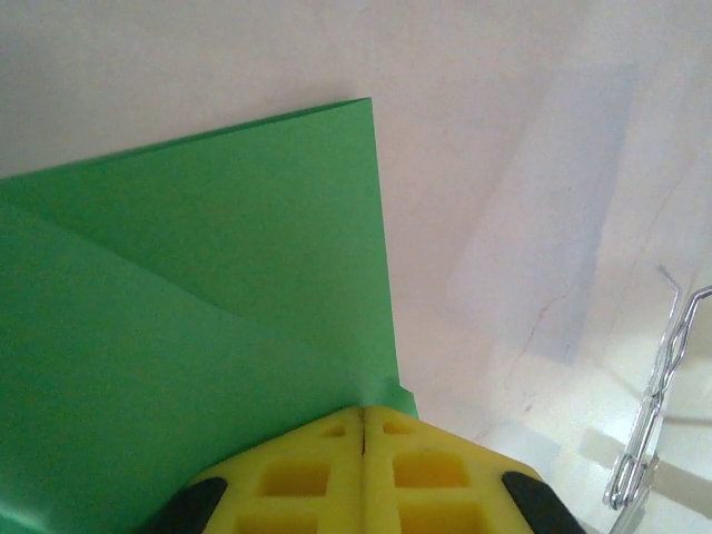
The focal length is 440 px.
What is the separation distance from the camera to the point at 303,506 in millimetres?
59

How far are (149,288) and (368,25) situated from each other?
2.14 inches

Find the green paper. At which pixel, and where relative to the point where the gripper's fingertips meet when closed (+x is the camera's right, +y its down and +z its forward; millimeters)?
(211, 324), offset (-23, -26, -30)

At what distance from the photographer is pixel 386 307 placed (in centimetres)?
9.0

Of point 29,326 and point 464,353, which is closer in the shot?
point 29,326

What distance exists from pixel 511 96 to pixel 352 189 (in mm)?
59

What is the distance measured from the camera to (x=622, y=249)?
214mm

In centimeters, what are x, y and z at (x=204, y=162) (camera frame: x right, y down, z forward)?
(-2.0, -1.4, 5.7)

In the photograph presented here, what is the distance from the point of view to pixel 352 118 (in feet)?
0.238

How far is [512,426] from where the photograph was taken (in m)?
0.161

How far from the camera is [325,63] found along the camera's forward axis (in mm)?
68

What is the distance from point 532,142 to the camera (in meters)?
0.123

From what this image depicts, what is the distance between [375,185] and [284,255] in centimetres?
2.2

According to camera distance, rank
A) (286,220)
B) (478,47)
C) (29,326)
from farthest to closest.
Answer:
(478,47) > (286,220) > (29,326)

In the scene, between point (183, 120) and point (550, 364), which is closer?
point (183, 120)

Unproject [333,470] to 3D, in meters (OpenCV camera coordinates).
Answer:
(-0.004, 0.031, 0.066)

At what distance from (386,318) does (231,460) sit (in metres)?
0.039

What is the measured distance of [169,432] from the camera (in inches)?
2.46
